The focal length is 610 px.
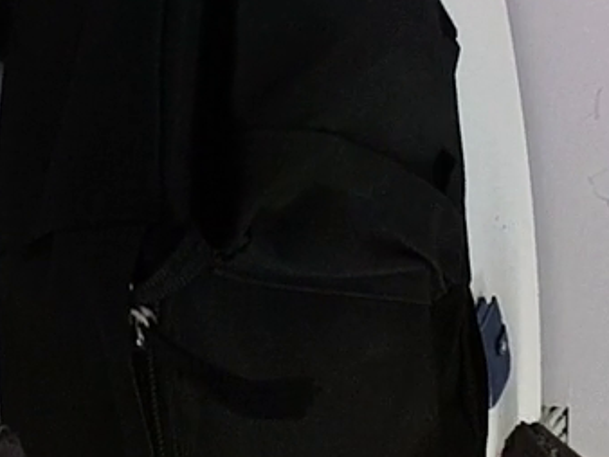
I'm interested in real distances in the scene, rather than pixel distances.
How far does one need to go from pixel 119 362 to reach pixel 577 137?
2.678 feet

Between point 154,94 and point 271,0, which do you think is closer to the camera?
point 154,94

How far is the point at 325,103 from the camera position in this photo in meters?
0.232

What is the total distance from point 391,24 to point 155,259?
17.1 cm

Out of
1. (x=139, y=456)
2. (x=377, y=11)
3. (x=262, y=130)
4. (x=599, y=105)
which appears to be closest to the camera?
(x=139, y=456)

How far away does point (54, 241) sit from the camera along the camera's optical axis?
7.15 inches

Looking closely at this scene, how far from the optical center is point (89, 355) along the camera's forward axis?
0.577 feet

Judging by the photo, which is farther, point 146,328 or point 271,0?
point 271,0

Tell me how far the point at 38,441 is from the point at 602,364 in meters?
0.830

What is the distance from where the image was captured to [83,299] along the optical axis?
0.177 meters

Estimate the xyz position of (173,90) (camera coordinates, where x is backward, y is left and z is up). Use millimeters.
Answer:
(-177, 39, 41)

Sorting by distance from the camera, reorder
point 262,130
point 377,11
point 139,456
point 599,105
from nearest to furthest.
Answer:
point 139,456
point 262,130
point 377,11
point 599,105

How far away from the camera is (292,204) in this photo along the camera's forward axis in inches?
8.51

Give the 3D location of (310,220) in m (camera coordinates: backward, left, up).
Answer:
(-0.227, -0.002, 0.003)

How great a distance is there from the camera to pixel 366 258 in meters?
0.261

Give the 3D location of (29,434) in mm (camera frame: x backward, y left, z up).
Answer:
(-184, 90, -71)

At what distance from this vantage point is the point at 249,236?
203 mm

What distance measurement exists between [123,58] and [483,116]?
60.6 centimetres

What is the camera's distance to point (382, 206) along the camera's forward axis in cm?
26.2

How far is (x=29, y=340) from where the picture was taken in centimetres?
18.5

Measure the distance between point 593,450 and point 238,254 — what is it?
838 millimetres

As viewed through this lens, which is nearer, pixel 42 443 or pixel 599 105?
pixel 42 443

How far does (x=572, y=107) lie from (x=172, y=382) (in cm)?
81.0
